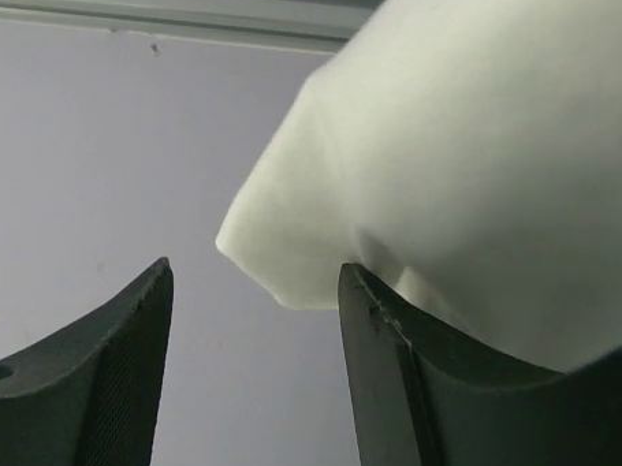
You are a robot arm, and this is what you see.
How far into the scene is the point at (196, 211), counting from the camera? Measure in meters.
The point at (196, 211) sits about 0.254 m away.
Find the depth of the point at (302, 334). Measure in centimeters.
Approximately 25.9 cm.
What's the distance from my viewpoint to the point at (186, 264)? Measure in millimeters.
Somewhere near 254 mm.
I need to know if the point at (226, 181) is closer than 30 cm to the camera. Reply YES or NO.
YES
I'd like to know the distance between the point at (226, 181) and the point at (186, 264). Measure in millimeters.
I get 44 mm.
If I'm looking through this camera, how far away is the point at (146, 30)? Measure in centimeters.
Approximately 24.8 cm.
